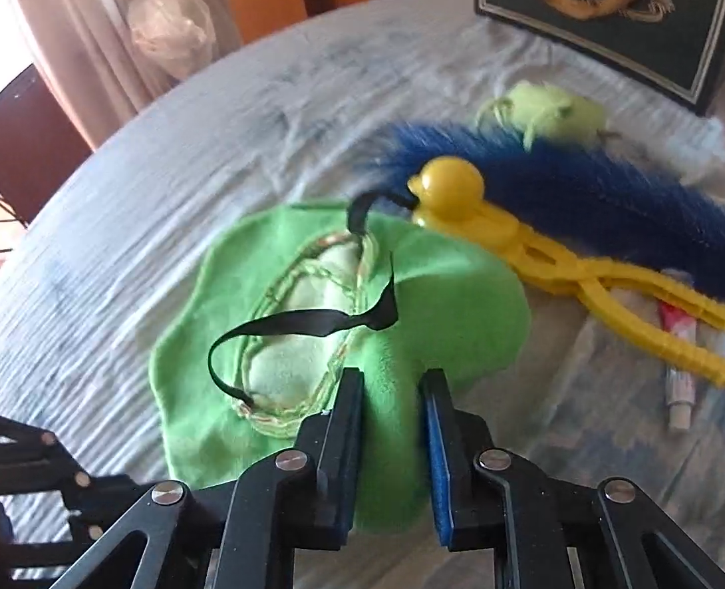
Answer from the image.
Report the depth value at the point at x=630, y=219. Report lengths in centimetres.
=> 18.8 centimetres.
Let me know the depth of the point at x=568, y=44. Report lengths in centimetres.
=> 30.9 centimetres.
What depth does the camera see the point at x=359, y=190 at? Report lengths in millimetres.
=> 269 millimetres.
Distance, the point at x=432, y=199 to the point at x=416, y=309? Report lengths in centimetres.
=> 7.7 centimetres.
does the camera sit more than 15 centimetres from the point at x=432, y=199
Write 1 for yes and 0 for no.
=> 1
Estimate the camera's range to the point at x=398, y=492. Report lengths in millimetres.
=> 100 millimetres.
